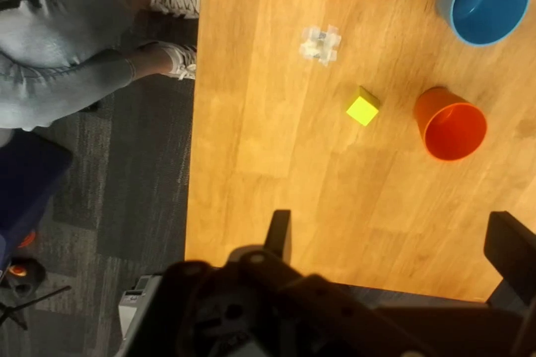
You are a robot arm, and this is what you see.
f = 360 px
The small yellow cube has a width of 3.6 centimetres.
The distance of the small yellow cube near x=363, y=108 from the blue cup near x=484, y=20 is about 16.6 centimetres.
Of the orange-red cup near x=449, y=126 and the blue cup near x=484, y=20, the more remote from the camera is the orange-red cup.
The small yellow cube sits 47.0 centimetres from the camera.
